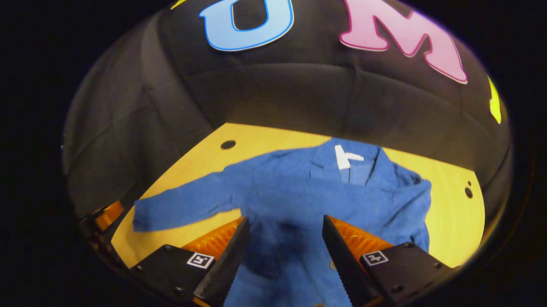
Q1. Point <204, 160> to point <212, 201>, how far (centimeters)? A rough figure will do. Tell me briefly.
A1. Roughly 20 centimeters in a straight line.

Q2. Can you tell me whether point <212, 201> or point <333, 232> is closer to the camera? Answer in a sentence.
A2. Point <333, 232> sits closer.

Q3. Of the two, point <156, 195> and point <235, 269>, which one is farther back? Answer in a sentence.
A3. The farther one is point <156, 195>.

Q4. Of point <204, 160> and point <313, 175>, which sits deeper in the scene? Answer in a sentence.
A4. The more distant is point <204, 160>.

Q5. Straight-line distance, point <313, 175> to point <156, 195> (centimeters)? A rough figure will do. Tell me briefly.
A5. Roughly 44 centimeters.

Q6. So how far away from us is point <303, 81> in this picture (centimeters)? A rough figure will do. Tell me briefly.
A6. 37 centimeters from the camera.

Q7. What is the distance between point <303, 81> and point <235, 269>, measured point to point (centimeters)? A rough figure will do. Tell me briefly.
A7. ~44 centimeters

